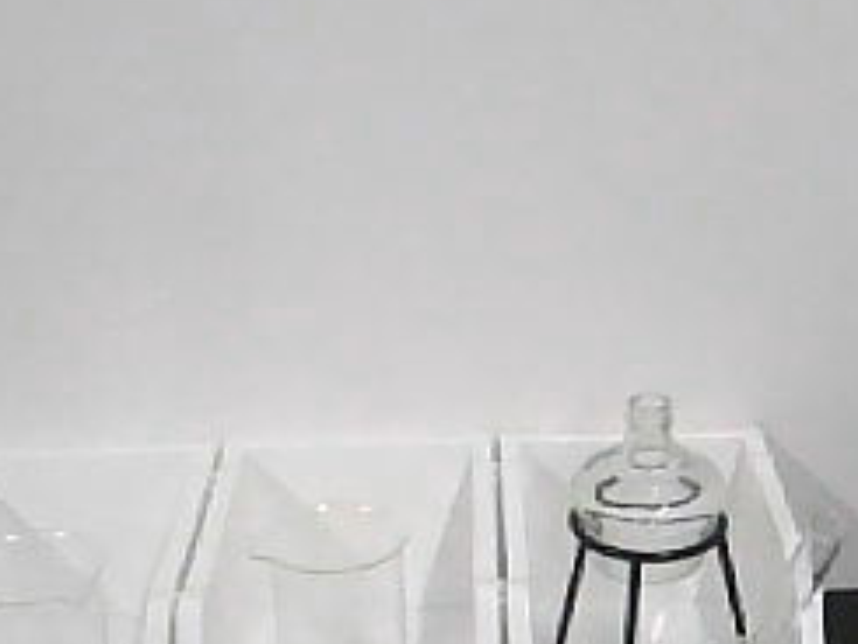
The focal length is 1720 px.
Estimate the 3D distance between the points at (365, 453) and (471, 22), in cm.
25.1
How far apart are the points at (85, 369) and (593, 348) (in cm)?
28.7
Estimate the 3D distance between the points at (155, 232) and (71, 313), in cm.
6.9
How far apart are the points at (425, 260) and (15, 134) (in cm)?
22.8
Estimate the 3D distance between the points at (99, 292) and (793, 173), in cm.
38.9
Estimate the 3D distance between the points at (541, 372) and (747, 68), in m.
0.21
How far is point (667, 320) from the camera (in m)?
0.99
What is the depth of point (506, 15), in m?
0.91
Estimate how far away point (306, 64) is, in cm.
91.4
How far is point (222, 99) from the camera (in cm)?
91.9
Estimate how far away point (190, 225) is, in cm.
93.9
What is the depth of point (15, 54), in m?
0.91
